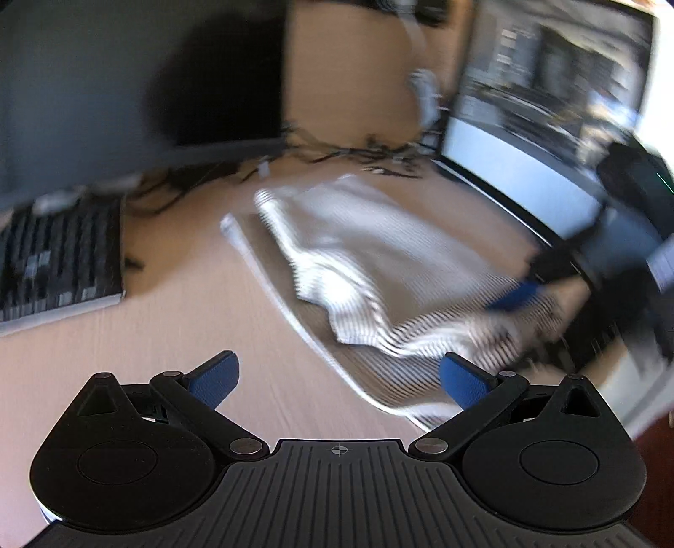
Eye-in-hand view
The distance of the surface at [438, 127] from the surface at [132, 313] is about 603mm.
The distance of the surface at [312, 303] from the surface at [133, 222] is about 274mm.
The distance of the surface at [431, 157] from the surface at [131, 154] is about 555mm.
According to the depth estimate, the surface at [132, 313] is 242mm from the camera.
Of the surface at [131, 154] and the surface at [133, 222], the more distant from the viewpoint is the surface at [133, 222].
